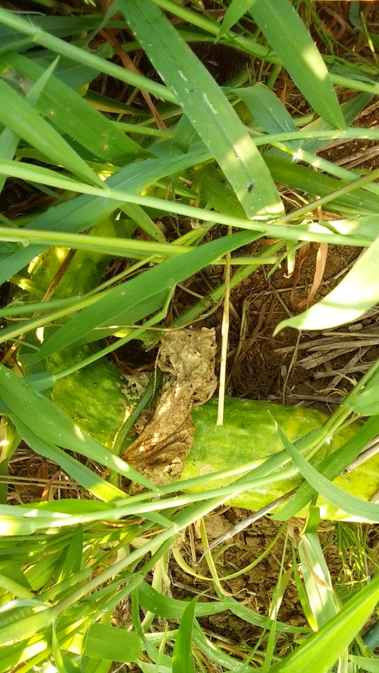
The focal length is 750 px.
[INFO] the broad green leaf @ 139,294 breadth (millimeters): 19
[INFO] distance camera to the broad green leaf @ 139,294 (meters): 0.371
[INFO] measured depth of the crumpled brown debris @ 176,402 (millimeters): 464
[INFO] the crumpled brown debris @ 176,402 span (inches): 3.9
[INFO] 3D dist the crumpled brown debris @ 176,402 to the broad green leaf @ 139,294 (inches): 4.5
